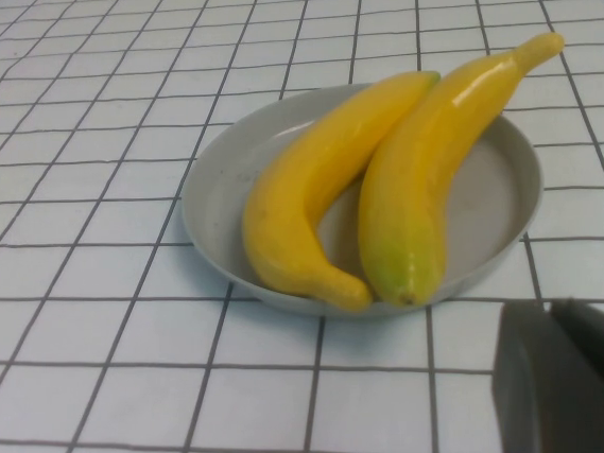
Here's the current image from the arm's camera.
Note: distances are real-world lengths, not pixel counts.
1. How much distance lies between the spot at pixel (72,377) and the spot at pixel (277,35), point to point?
0.332 metres
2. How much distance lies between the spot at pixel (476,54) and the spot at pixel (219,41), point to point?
0.203 metres
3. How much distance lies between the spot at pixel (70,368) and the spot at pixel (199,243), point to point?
0.080 metres
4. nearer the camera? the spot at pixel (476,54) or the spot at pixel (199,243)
The spot at pixel (199,243)
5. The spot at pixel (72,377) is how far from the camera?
0.279 metres
